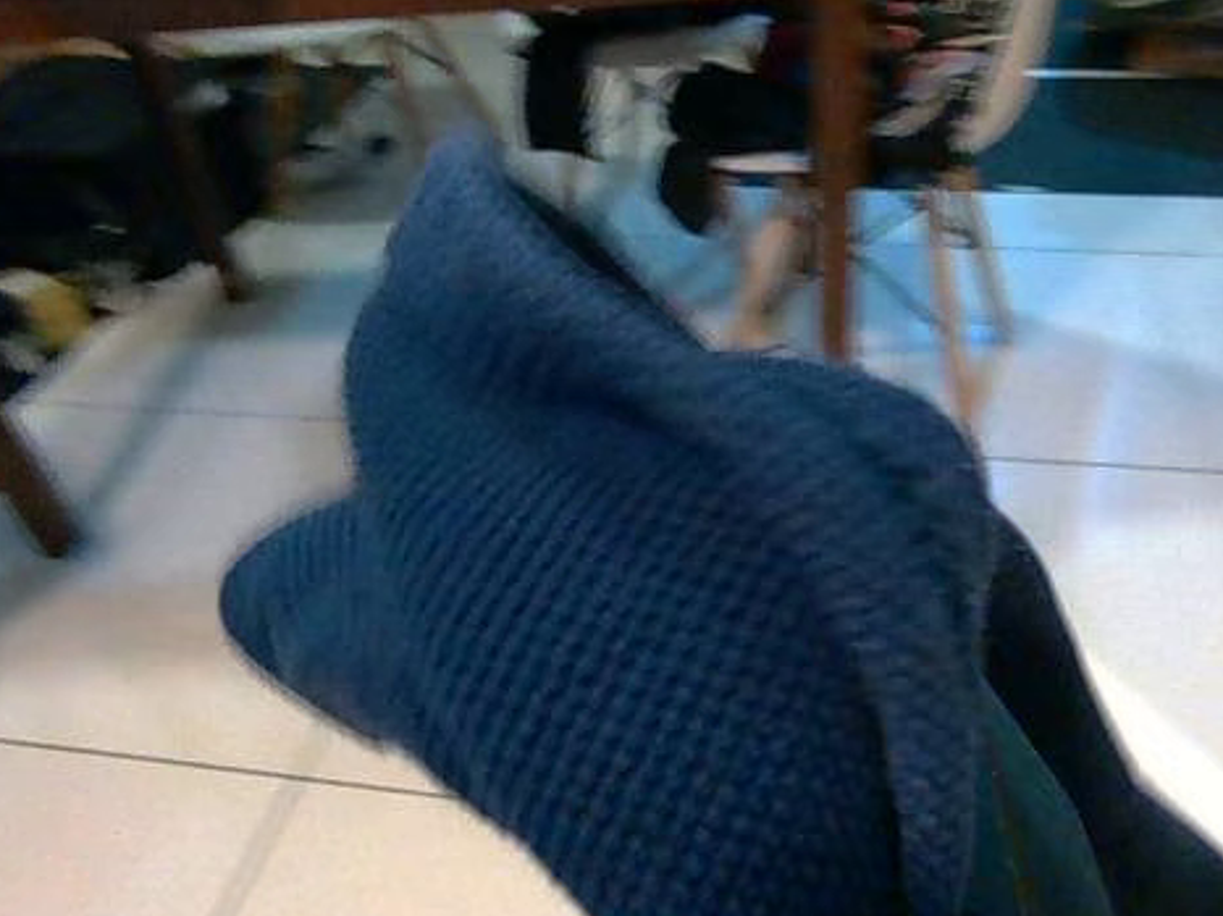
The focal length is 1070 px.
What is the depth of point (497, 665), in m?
0.061
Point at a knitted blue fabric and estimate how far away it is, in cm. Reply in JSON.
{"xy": [646, 581], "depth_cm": 6.1}
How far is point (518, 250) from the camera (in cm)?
7.0
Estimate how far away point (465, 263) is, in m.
0.071
